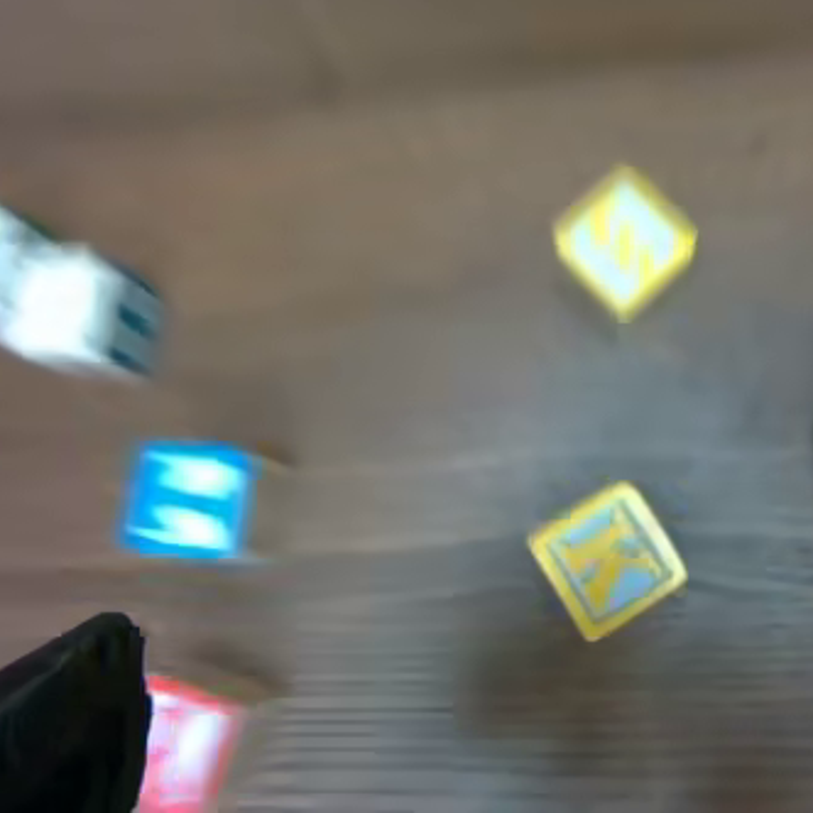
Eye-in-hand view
Still short of the blue cube at pixel (192, 486) after the jaws advance 0.06 m straight ahead?
[1] Yes
[2] No
=> [1]
How far should the hand move laterally to line up with the blue cube at pixel (192, 486)?
[1] 0.09 m right
[2] 0.09 m left
=> [2]
